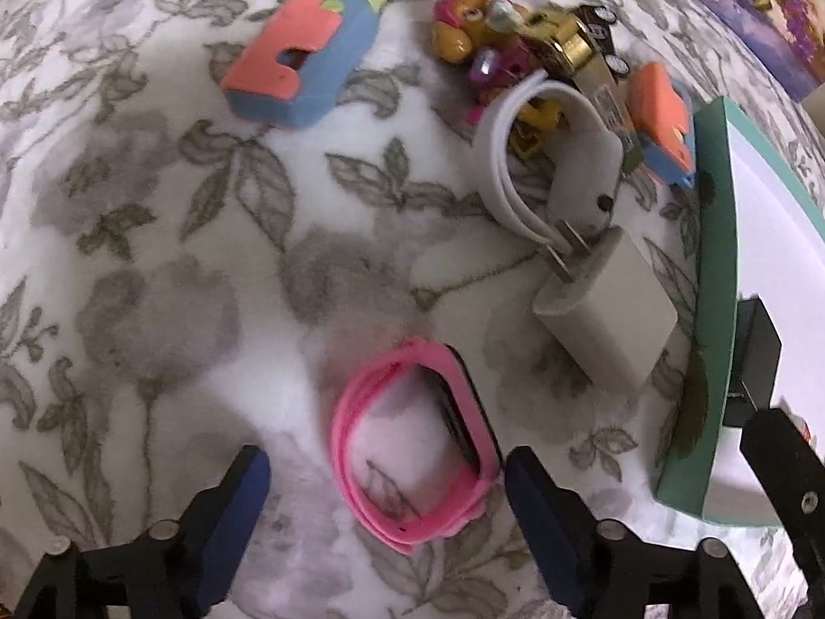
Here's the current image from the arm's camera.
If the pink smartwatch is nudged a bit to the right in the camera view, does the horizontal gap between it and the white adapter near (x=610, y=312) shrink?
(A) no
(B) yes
B
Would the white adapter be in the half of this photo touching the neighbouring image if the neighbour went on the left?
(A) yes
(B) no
B
